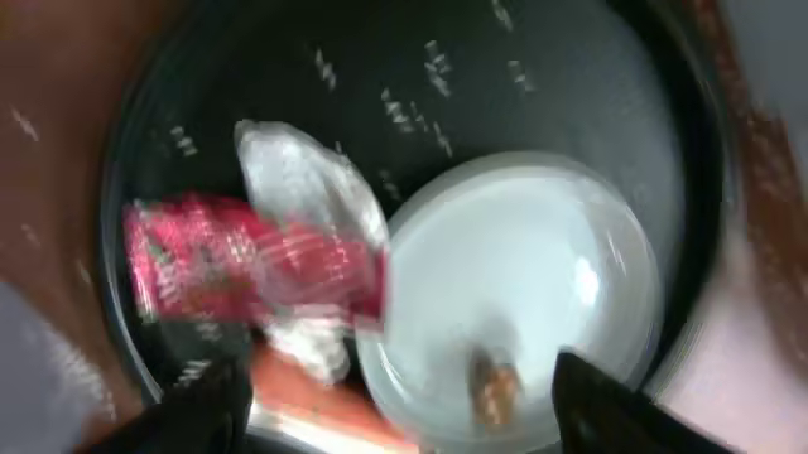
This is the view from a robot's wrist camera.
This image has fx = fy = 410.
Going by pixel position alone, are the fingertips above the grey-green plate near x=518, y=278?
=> No.
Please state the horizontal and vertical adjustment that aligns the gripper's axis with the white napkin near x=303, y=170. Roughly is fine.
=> I'd say 2 inches left and 0 inches up.
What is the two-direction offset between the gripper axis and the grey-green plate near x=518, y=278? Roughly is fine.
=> Shift 3 inches right and 3 inches down.
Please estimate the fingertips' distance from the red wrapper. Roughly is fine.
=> That's about 6 inches.
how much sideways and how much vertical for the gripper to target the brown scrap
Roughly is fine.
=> Shift it 2 inches right and 5 inches down.
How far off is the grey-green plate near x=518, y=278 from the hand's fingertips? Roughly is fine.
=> Roughly 7 inches.
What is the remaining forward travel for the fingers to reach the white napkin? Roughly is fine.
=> 5 inches forward.
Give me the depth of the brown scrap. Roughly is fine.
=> The brown scrap sits about 10 inches away.
